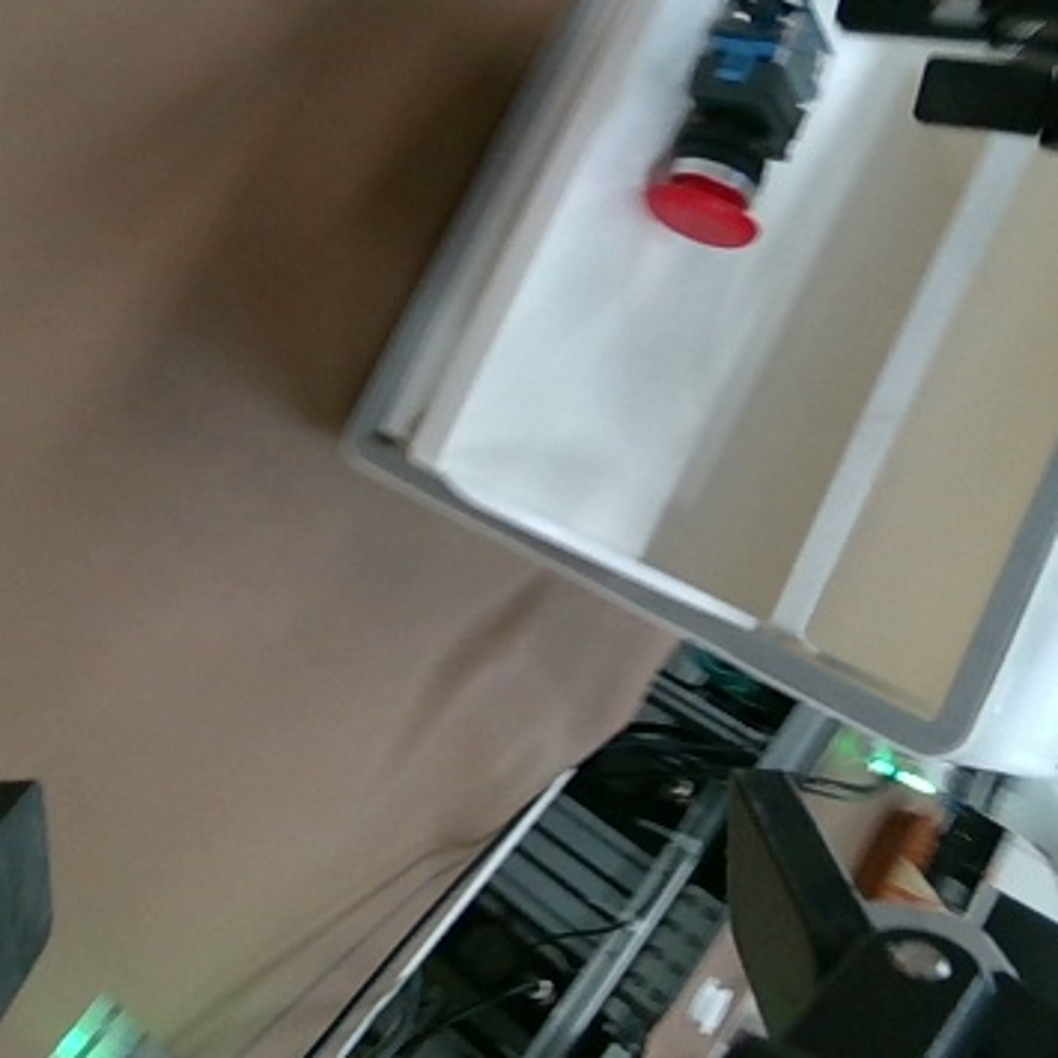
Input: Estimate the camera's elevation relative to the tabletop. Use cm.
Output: roughly 34.6 cm
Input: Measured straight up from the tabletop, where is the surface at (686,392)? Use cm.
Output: roughly 14.0 cm
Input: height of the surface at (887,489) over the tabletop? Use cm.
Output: roughly 22.8 cm
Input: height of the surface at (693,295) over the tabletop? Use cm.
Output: roughly 13.4 cm
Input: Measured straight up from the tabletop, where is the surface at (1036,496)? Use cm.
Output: roughly 27.5 cm
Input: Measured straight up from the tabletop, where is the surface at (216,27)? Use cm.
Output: roughly 0.0 cm
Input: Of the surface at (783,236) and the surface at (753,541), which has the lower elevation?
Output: the surface at (783,236)
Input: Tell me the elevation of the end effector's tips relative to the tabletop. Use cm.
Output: roughly 26.5 cm
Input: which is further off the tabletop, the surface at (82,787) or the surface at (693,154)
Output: the surface at (693,154)
